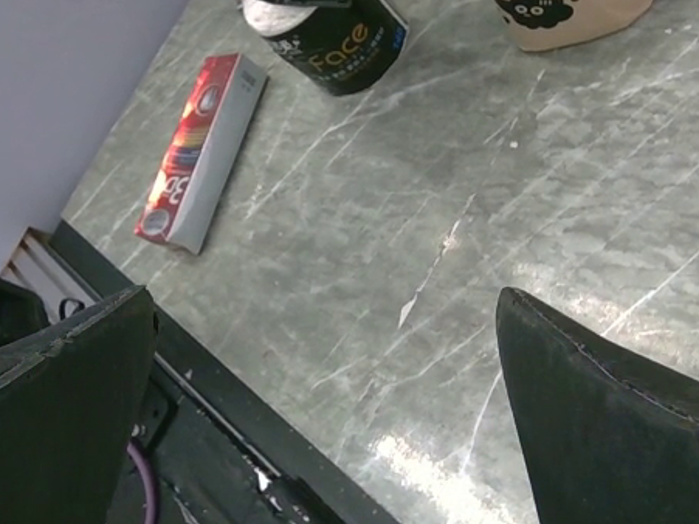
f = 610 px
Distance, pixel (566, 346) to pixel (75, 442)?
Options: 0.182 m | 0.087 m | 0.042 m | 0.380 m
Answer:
0.087 m
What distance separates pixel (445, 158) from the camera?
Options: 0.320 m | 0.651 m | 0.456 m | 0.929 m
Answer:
0.456 m
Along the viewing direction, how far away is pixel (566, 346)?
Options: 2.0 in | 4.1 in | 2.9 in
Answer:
4.1 in
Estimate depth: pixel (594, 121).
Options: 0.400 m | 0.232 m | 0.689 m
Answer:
0.400 m
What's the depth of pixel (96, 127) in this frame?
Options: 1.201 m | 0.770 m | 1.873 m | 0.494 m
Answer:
0.770 m
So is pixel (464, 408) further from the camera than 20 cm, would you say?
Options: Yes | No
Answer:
Yes
